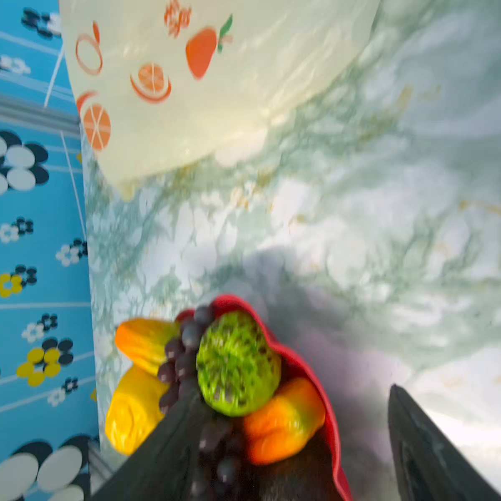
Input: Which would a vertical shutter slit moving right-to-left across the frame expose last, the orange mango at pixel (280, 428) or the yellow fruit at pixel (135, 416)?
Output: The yellow fruit
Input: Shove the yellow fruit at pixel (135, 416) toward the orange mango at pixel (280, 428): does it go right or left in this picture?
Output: Right
